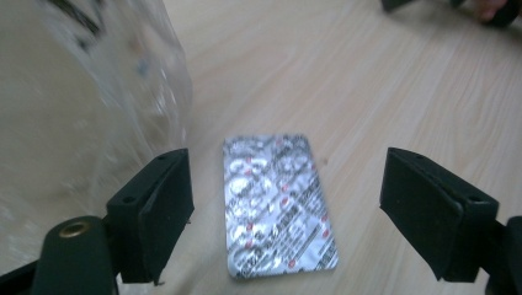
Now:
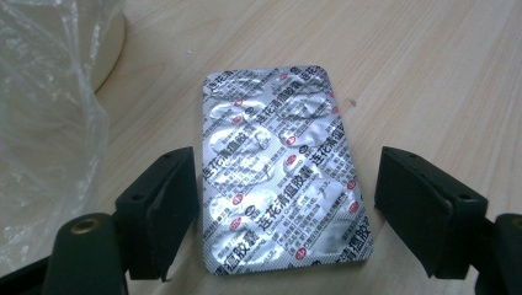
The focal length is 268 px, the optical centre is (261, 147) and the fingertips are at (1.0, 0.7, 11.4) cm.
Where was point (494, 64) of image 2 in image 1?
[418, 138]
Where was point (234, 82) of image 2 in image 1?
[245, 147]
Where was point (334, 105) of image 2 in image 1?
[312, 163]
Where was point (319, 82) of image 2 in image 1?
[302, 147]
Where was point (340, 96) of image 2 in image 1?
[317, 157]
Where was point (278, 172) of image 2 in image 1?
[276, 210]
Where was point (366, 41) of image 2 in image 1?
[335, 116]
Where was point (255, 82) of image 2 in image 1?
[259, 147]
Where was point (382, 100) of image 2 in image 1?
[345, 160]
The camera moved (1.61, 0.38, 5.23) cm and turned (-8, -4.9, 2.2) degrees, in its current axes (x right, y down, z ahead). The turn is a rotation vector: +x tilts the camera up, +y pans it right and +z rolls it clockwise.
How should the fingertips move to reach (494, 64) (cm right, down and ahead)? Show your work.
In image 1: (418, 138)
Lens distortion: small
Without the rotation = (418, 138) rotated by (8, 4.9, -2.2) degrees = (452, 91)
Disparity in x = 452 − 494 = -42 px
Pixels from centre = 452 − 261 = 191 px
Depth = (focal length × move right − pixels from centre × move ahead) ÷ disparity = (268 × 1.61 − 191 × 5.23) ÷ (-42) = (431.48 − 998.93) ÷ (-42) = -567.45 ÷ (-42) = 13.5 cm
Right of the camera ≈ 11.9 cm
Down from the camera ≈ -4.2 cm
Offset = (right, down, depth) − fingertips = (11.9, -4.2, 13.5) − (1.0, 0.7, 11.4) = (10.9, -4.9, 2.1) cm
Would the fingertips close on that exact spot? no
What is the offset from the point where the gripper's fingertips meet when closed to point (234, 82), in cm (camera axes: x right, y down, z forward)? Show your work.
In image 1: (245, 147)
Lens distortion: small
Without the rotation = (245, 147) rotated by (8, 4.9, -2.2) degrees = (267, 110)
Disparity in x = 267 − 234 = 33 px
Pixels from centre = 267 − 261 = 6 px
Depth = (focal length × move right − pixels from centre × move ahead) ÷ disparity = (268 × 1.61 − 6 × 5.23) ÷ 33 = (431.48 − 31.38) ÷ 33 = 400.1 ÷ 33 = 12.1 cm
Right of the camera = (x − centre x) × depth ÷ focal length = (234 − 261) × 12.1 ÷ 268 = -1.2 cm
Down from the camera = (y − centre y) × depth ÷ focal length = (82 − 147) × 12.1 ÷ 268 = -2.9 cm
Offset = (right, down, depth) − fingertips = (-1.2, -2.9, 12.1) − (1.0, 0.7, 11.4) = (-2.2, -3.6, 0.7) cm
Would the fingertips close on that exact spot? no
